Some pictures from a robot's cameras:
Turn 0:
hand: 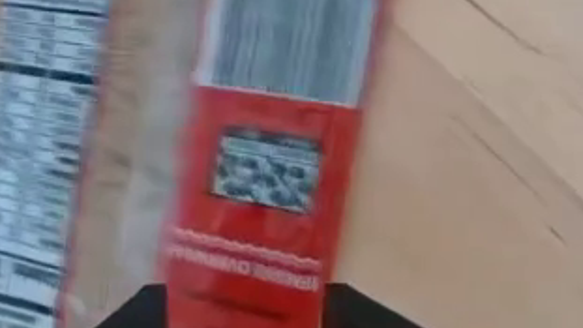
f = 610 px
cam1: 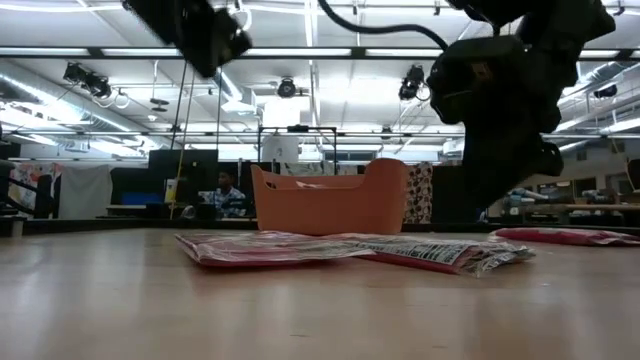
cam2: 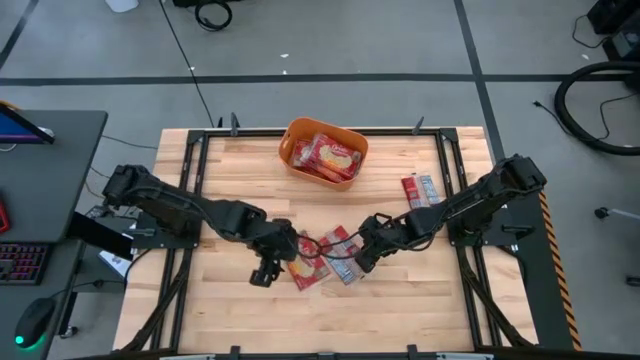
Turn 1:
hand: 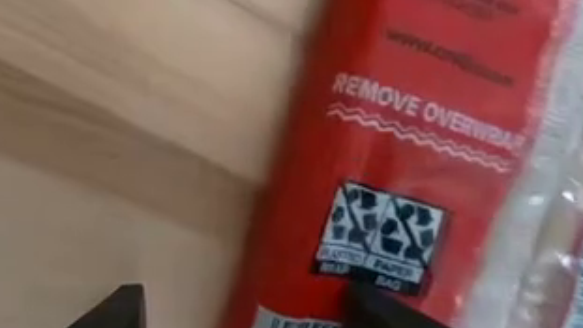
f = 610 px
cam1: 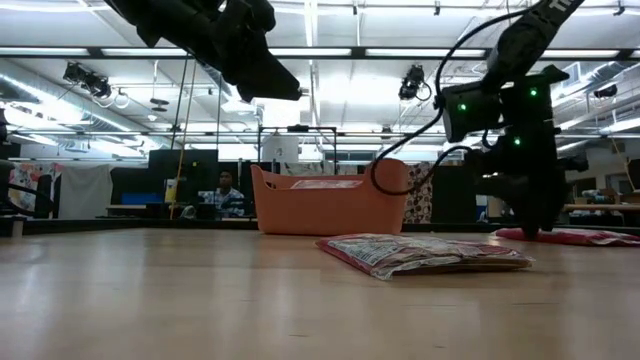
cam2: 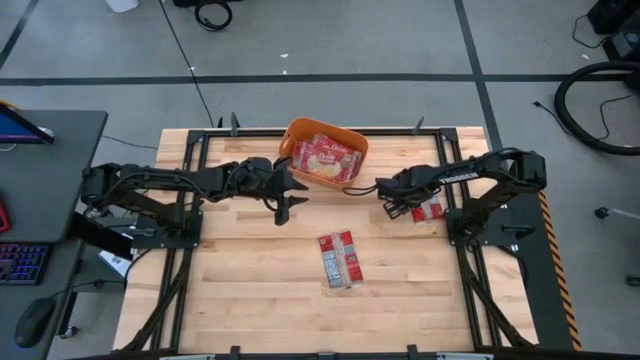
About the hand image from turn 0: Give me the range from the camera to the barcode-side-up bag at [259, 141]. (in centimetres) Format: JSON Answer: {"estimate_cm": 14.4}
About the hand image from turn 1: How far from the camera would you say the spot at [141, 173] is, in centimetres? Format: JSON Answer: {"estimate_cm": 11.2}
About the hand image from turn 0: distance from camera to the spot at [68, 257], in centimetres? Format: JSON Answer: {"estimate_cm": 15.7}
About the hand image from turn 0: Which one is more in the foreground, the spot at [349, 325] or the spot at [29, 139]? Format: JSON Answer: {"estimate": "spot at [349, 325]"}
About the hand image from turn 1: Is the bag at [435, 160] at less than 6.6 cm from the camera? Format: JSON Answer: {"estimate": false}
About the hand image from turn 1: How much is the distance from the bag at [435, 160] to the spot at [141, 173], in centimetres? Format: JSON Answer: {"estimate_cm": 5.5}
